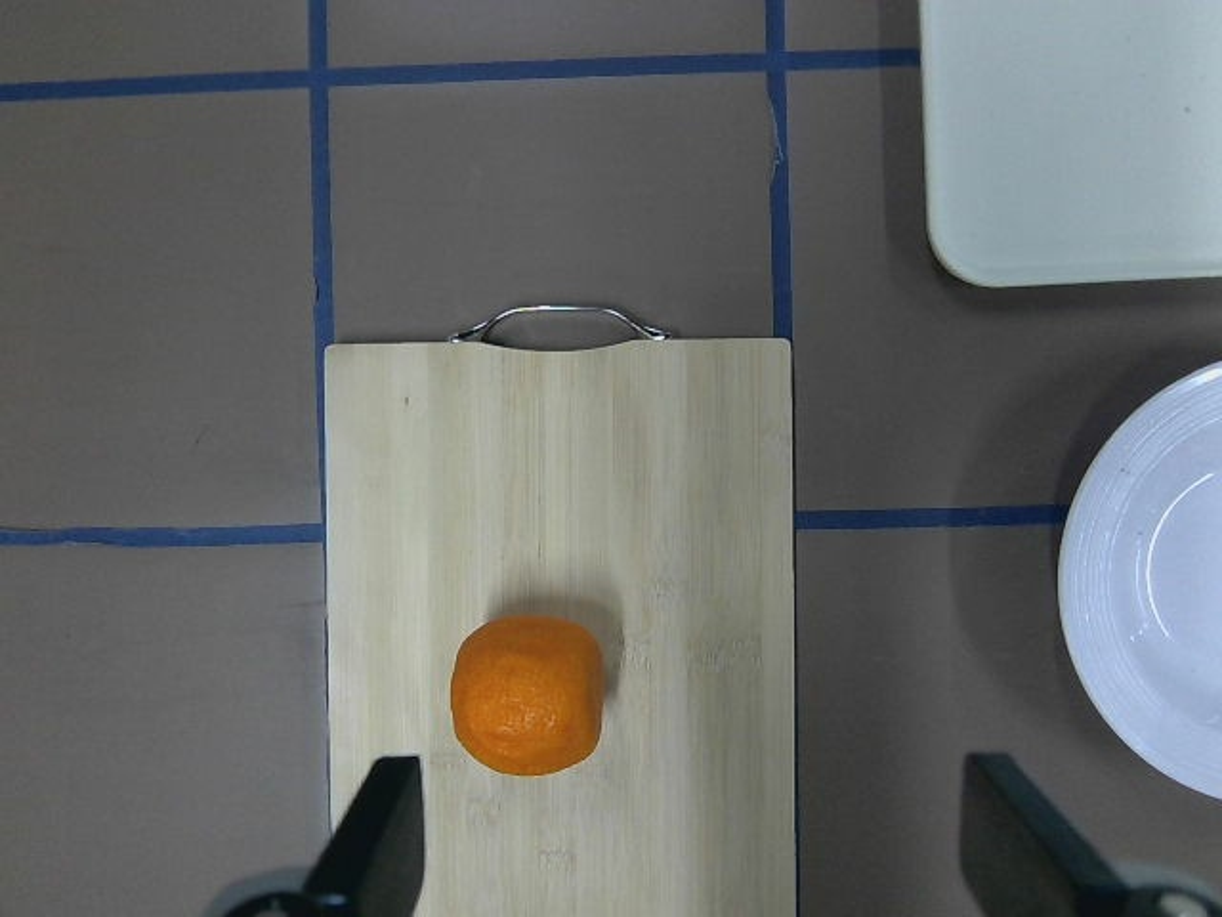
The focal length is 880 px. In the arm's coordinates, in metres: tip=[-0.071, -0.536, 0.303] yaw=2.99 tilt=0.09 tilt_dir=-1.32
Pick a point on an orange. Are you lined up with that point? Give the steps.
Orange: at (527, 669)
Spot straight below the gripper: (661, 560)
Offset right in the image ≈ -0.061 m
Offset up in the image ≈ -0.040 m
Image right, in the arm's axes = (cos(yaw), sin(yaw)) = (cos(2.99), sin(2.99)) = (-0.989, 0.151)
Image up, in the arm's axes = (-sin(yaw), cos(yaw)) = (-0.151, -0.989)
Move = offset right * image right + offset up * image up = -0.061 * (-0.989, 0.151) + (-0.040) * (-0.151, -0.989) = (0.066, 0.030) m
Target = tip + move = (-0.071, -0.536) + (0.066, 0.030) = (-0.005, -0.506) m
Length of the move = sqrt(0.066^2 + 0.030^2) = 0.072 m
Lined up (within 0.02 m)? 0.072 >= 0.02, so no
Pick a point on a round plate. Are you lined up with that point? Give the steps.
Round plate: at (1142, 526)
Spot straight below the gripper: (661, 560)
Offset right in the image ≈ 0.239 m
Offset up in the image ≈ 0.017 m
Image right, in the arm's axes = (cos(yaw), sin(yaw)) = (cos(2.99), sin(2.99)) = (-0.989, 0.151)
Image up, in the arm's axes = (-sin(yaw), cos(yaw)) = (-0.151, -0.989)
Move = offset right * image right + offset up * image up = 0.239 * (-0.989, 0.151) + 0.017 * (-0.151, -0.989) = (-0.239, 0.019) m
Target = tip + move = (-0.071, -0.536) + (-0.239, 0.019) = (-0.310, -0.517) m
Length of the move = sqrt((-0.239)^2 + 0.019^2) = 0.240 m
Lined up (within 0.02 m)? 0.240 >= 0.02, so no
